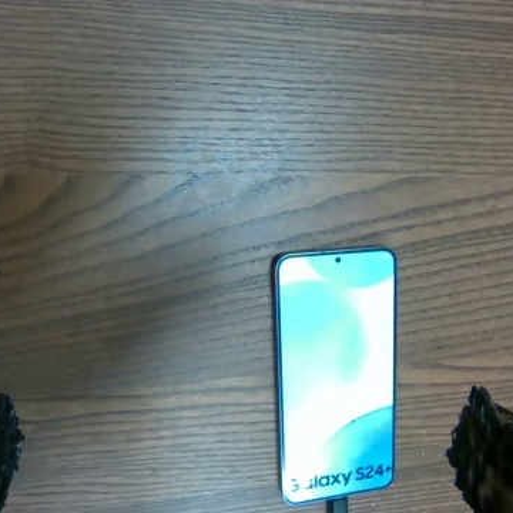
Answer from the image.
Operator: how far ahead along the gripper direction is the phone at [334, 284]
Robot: 16.6 centimetres
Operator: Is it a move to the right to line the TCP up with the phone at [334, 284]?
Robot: yep
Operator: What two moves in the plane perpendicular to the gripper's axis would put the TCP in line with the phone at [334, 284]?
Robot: right by 5.2 centimetres, then down by 6.1 centimetres
